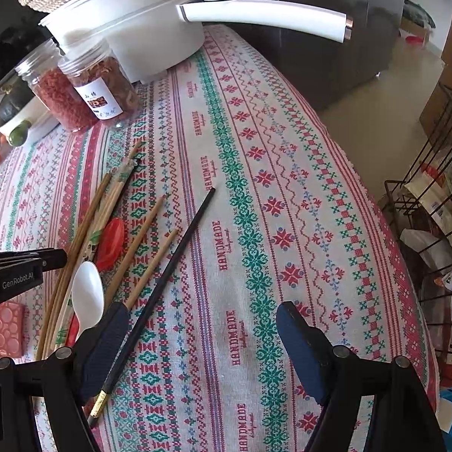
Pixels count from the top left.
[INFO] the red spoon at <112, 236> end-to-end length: 4.9 centimetres
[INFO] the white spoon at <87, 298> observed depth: 17.1 centimetres
